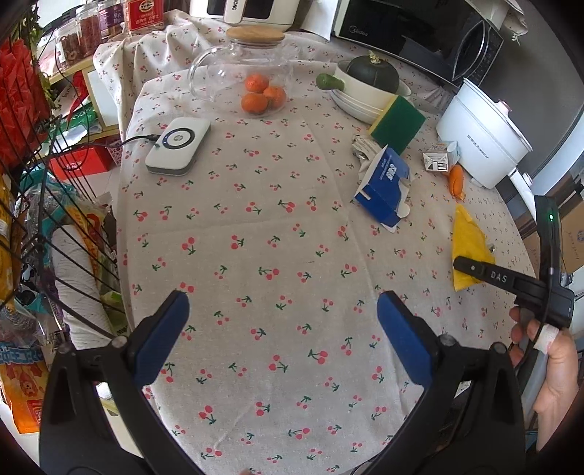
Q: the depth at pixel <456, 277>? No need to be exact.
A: Looks like 216 mm.
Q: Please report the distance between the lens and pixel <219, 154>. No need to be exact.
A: Depth: 256 mm.
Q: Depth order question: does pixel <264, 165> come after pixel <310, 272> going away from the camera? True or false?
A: True.
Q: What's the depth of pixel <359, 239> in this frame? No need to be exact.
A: It's 234 mm away.
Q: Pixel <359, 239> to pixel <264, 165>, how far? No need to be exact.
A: Roughly 139 mm in a straight line.
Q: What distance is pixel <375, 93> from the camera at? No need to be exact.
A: About 293 mm from the camera.
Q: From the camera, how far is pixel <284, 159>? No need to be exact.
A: Maybe 270 mm.
